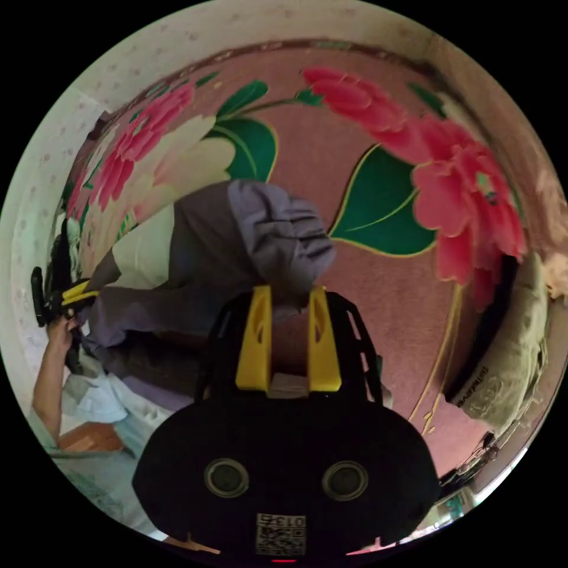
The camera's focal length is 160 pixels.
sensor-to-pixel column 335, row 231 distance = 177 millimeters.
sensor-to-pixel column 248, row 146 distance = 186 millimeters.
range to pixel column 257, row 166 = 186 millimeters.
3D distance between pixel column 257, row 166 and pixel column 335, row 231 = 137 millimeters.
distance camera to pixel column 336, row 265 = 178 millimeters.
